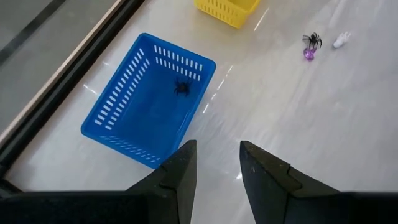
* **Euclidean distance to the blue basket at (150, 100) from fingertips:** 21.6 cm
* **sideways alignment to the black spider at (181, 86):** left 4.0 cm
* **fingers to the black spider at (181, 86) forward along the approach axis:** 20.7 cm
